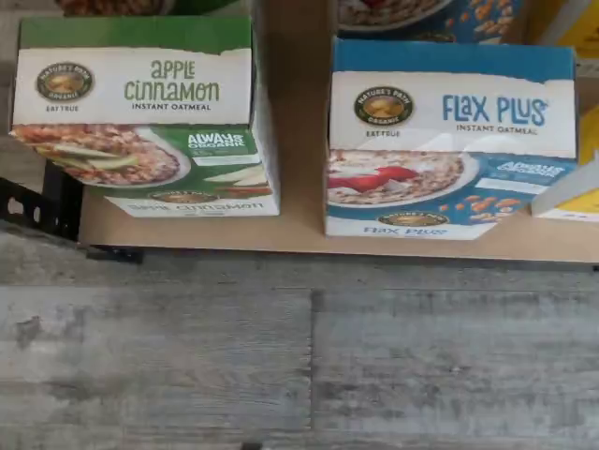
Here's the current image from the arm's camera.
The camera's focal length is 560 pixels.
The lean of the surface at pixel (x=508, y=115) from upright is 83 deg.
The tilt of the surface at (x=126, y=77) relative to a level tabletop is 4 deg.
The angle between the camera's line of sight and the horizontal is 81 deg.
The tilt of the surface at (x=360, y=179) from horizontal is 86 deg.
